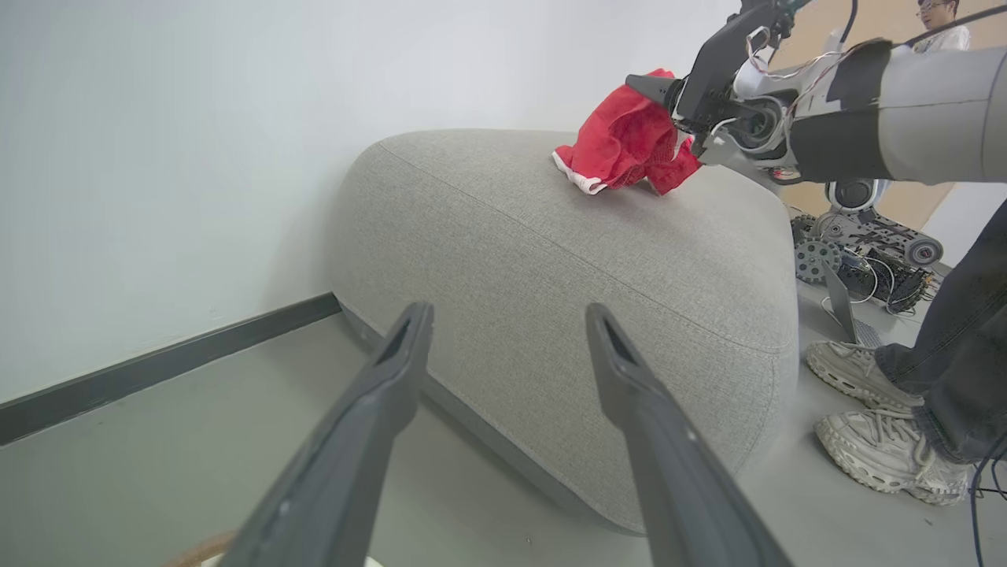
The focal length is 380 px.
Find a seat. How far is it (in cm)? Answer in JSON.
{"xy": [551, 260], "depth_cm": 36.0}
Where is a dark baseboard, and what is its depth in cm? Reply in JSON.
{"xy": [158, 365], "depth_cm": 45.8}
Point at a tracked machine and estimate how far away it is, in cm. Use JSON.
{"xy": [865, 252], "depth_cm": 126.9}
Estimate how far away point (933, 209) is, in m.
1.631
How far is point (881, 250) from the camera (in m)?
1.245
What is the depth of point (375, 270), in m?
0.456
